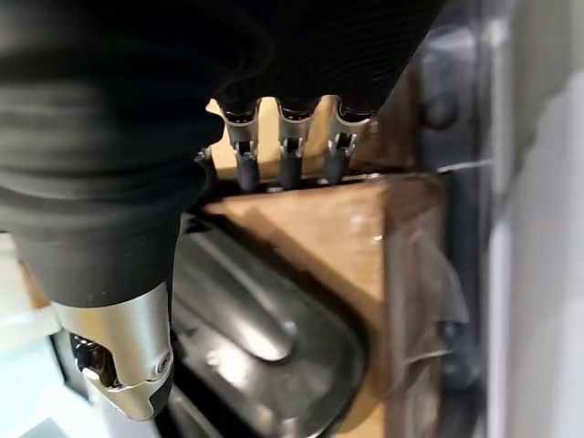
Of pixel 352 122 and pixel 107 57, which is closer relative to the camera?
pixel 107 57

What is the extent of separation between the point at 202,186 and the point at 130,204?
0.056 feet

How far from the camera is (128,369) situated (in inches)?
3.11

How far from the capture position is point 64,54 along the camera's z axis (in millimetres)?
38

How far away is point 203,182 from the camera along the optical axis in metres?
0.07

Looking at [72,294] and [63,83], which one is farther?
[72,294]

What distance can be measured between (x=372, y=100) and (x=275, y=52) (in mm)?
46

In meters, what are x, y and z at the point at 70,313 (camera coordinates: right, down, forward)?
(-0.048, 0.019, 0.067)

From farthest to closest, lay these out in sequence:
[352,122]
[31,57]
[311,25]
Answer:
1. [352,122]
2. [311,25]
3. [31,57]

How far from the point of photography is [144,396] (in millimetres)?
86

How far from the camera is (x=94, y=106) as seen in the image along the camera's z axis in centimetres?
4.3

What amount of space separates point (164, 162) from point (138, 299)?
0.04 m

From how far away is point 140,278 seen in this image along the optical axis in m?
0.07

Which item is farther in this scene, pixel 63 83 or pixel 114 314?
pixel 114 314

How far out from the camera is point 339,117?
0.420ft

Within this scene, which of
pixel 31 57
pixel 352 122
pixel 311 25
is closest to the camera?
pixel 31 57

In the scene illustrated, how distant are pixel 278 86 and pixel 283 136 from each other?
0.249ft

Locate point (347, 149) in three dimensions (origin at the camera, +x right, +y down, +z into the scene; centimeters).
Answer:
(3.7, -4.5, 15.3)

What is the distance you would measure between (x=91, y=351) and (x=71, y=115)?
60 millimetres

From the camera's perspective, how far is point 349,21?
0.06 meters

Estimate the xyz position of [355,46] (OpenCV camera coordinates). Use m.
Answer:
(0.017, -0.042, 0.065)

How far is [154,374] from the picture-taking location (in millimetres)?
84

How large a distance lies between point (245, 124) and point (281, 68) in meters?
0.07
